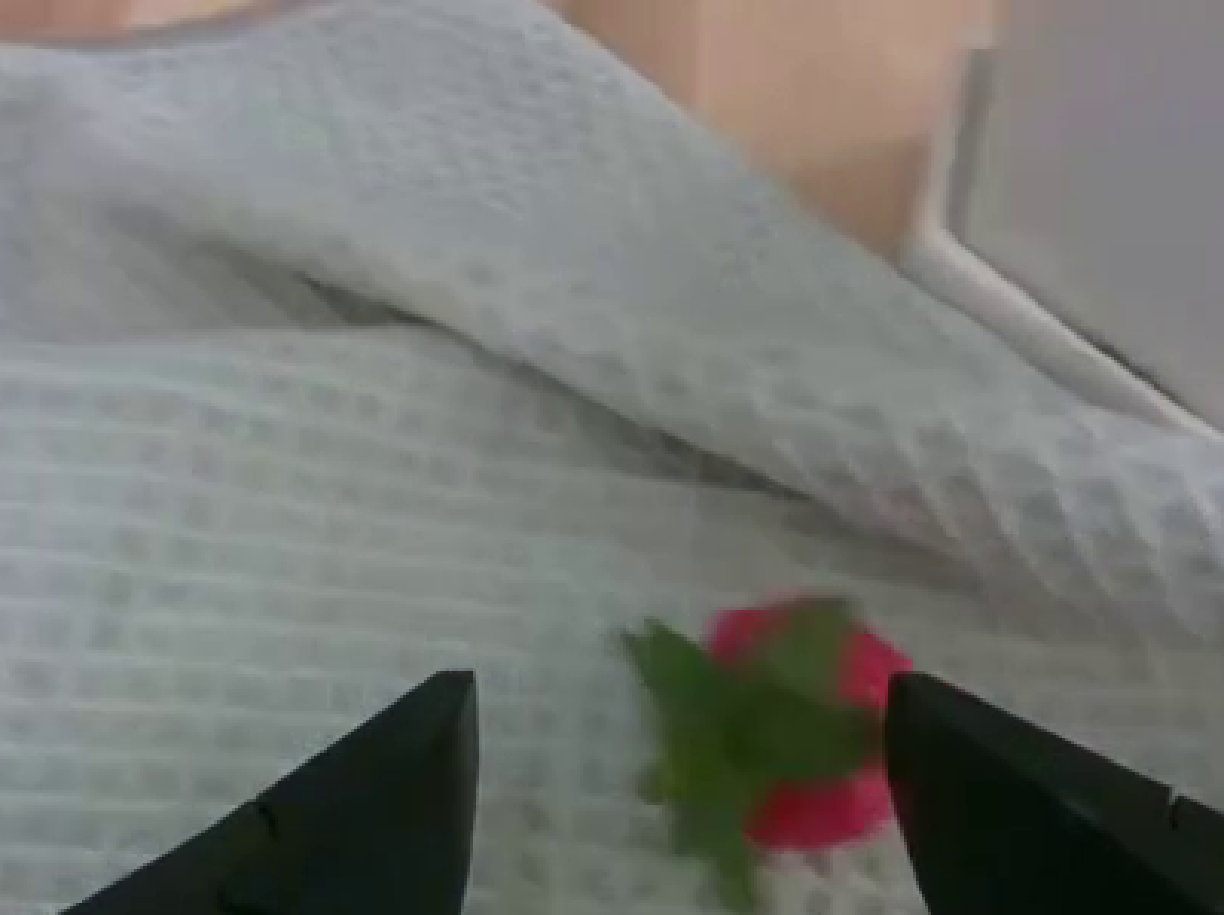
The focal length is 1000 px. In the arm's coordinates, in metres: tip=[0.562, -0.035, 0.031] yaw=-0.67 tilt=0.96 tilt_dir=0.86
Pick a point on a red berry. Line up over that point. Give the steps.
Red berry: at (798, 748)
Where the gripper would land: (682, 793)
Gap right in the picture ≈ 0.014 m
Gap up in the picture ≈ 0.003 m
Picture right, in the arm's axes = (cos(yaw), sin(yaw)) = (cos(-0.67), sin(-0.67)) = (0.784, -0.621)
Picture up, in the arm's axes = (-sin(yaw), cos(yaw)) = (0.621, 0.784)
Move = gap right * picture right + gap up * picture up = 0.014 * (0.784, -0.621) + 0.003 * (0.621, 0.784) = (0.013, -0.006) m
New position = tip + move = (0.562, -0.035) + (0.013, -0.006) = (0.575, -0.041) m
Length of the move = sqrt(0.013^2 + (-0.006)^2) = 0.014 m
Already lined up (within 0.02 m)? 0.014 < 0.02, so yes
